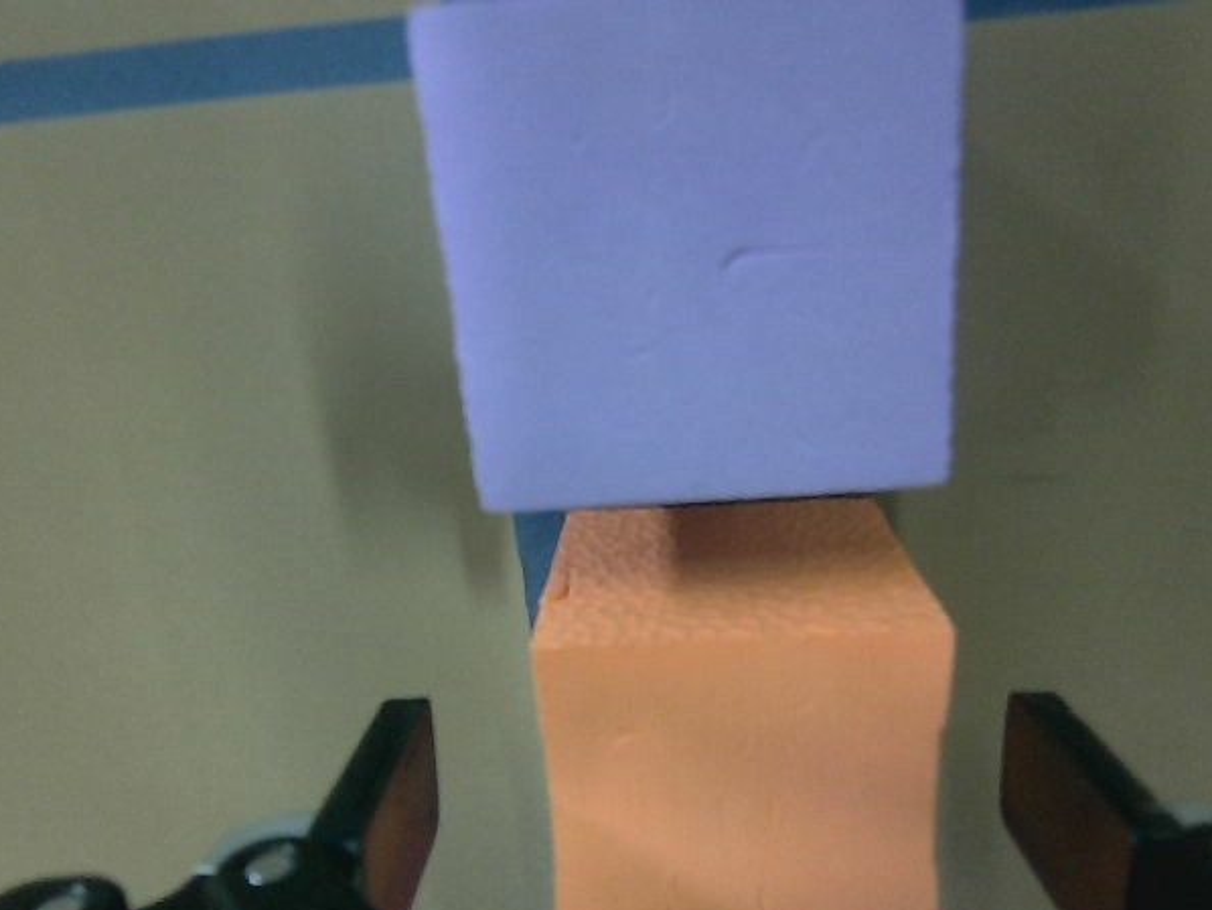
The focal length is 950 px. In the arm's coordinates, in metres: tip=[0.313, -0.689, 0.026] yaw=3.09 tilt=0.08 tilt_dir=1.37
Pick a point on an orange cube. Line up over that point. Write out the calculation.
Orange cube: pixel (746, 771)
Where the gripper would land: (719, 713)
Error right in the picture ≈ 0.003 m
Error up in the picture ≈ 0.009 m, ignoring height (the point only appears below the landing spot because of the viewpoint)
Picture right, in the arm's axes = (cos(yaw), sin(yaw)) = (cos(3.09), sin(3.09)) = (-0.999, 0.052)
Picture up, in the arm's axes = (-sin(yaw), cos(yaw)) = (-0.052, -0.999)
Move = error right × picture right + error up × picture up = 0.003 × (-0.999, 0.052) + 0.009 × (-0.052, -0.999) = (-0.003, -0.009) m
Target = tip + move = (0.313, -0.689) + (-0.003, -0.009) = (0.310, -0.698) m
Length of the move = √((-0.003)² + (-0.009)²) = 0.009 m
Lined up already (within 0.02 m)? 0.009 < 0.02, so yes
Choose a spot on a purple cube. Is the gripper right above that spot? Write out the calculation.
Purple cube: pixel (696, 244)
Where the gripper would land: (719, 713)
Error right in the picture ≈ -0.004 m
Error up in the picture ≈ 0.078 m
Picture right, in the arm's axes = (cos(yaw), sin(yaw)) = (cos(3.09), sin(3.09)) = (-0.999, 0.052)
Picture up, in the arm's axes = (-sin(yaw), cos(yaw)) = (-0.052, -0.999)
Move = error right × picture right + error up × picture up = -0.004 × (-0.999, 0.052) + 0.078 × (-0.052, -0.999) = (0.000, -0.078) m
Target = tip + move = (0.313, -0.689) + (0.000, -0.078) = (0.313, -0.767) m
Length of the move = √(0.000² + (-0.078)²) = 0.078 m
Lined up (within 0.02 m)? 0.078 ≥ 0.02, so no
